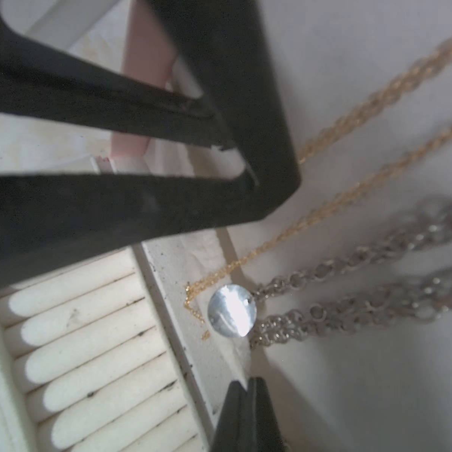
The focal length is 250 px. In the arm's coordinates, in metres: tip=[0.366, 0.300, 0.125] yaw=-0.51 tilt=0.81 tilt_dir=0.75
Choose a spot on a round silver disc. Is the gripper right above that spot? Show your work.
Round silver disc: at (231, 306)
Going straight down, the gripper lands at: (239, 382)
Error right in the image ≈ -0.007 m
Error up in the image ≈ 0.026 m
Image right, in the arm's axes = (cos(yaw), sin(yaw)) = (cos(-0.51), sin(-0.51)) = (0.873, -0.488)
Image up, in the arm's axes = (-sin(yaw), cos(yaw)) = (0.488, 0.873)
Move = error right × image right + error up × image up = -0.007 × (0.873, -0.488) + 0.026 × (0.488, 0.873) = (0.007, 0.026) m
Target = tip + move = (0.366, 0.300) + (0.007, 0.026) = (0.373, 0.326) m
Length of the move = √(0.007² + 0.026²) = 0.027 m
Lined up (within 0.02 m)? 0.027 ≥ 0.02, so no
